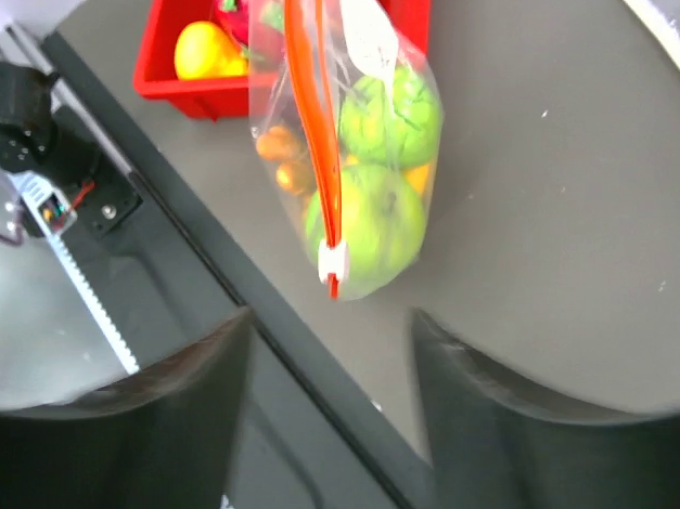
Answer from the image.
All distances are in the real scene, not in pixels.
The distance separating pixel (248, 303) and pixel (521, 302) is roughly 25 cm.
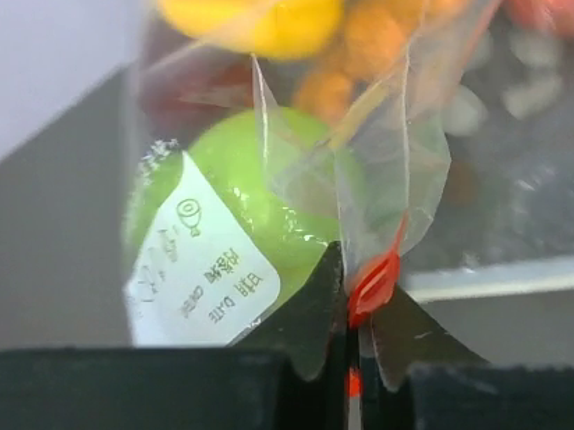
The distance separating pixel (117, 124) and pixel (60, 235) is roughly 8 cm.
